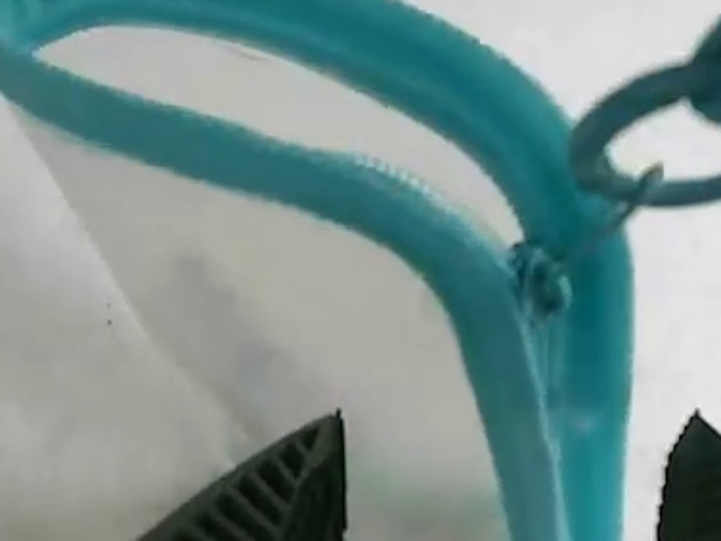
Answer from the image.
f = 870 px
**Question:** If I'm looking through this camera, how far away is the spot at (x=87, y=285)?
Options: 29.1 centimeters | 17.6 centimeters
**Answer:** 29.1 centimeters

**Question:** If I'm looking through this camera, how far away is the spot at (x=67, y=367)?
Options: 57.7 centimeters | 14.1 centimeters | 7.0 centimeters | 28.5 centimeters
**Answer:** 28.5 centimeters

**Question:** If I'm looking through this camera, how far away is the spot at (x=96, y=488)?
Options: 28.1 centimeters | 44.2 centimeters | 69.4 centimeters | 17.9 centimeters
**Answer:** 28.1 centimeters

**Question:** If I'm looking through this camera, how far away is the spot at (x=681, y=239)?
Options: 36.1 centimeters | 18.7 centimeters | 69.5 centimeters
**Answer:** 36.1 centimeters

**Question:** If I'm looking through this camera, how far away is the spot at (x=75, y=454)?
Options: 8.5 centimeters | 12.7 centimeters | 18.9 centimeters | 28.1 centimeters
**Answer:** 28.1 centimeters

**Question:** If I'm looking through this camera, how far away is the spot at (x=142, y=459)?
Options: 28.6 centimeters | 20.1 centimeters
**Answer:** 28.6 centimeters

